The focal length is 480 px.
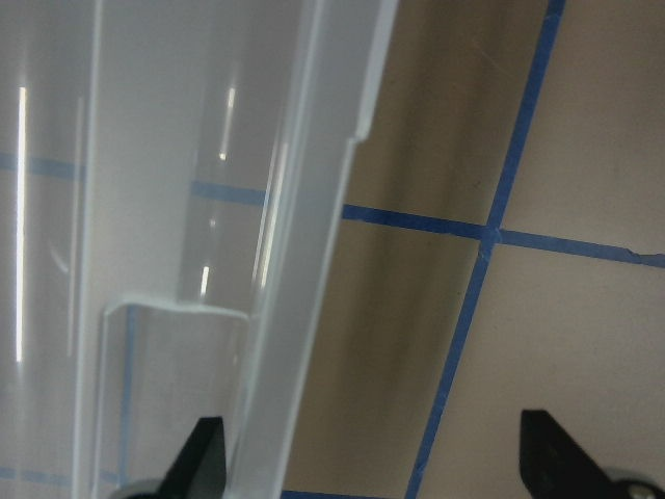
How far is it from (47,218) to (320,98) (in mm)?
185

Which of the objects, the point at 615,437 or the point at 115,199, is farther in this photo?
the point at 615,437

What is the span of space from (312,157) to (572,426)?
298 millimetres

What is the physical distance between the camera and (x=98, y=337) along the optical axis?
33.0 cm

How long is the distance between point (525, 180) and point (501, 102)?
5.4cm

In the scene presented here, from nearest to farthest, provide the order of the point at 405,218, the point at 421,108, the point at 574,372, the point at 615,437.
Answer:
the point at 421,108, the point at 405,218, the point at 574,372, the point at 615,437

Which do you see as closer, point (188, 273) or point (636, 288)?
point (188, 273)

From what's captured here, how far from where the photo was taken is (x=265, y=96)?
0.29 metres

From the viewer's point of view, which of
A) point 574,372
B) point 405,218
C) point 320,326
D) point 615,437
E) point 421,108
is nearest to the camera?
point 421,108

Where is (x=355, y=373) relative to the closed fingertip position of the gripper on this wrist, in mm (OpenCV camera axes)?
(4, 34, 196)

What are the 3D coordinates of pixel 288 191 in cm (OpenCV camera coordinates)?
(-2.9, -3.7, 30.7)

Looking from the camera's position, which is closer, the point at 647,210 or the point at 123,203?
the point at 123,203

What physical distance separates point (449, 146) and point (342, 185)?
0.236ft

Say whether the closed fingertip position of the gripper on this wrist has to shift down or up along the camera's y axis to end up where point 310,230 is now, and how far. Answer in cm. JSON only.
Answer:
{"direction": "up", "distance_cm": 7.0}

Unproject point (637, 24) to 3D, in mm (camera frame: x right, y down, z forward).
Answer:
(182, -136, 289)

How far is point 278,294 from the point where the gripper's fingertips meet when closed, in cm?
17.9

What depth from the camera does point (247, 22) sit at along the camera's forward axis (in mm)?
273

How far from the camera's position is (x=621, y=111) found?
0.31m

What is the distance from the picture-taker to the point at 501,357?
36.0 cm

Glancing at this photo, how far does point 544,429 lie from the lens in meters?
0.13

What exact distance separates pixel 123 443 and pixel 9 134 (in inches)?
9.00

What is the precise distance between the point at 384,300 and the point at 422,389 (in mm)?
81

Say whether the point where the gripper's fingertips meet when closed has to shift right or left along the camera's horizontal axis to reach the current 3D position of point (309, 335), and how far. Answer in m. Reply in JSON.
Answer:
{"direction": "left", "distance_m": 0.030}

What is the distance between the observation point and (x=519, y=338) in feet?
1.17

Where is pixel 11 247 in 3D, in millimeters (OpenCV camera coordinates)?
(-204, -1, 304)

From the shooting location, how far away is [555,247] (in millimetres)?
334

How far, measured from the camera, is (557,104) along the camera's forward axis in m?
0.30
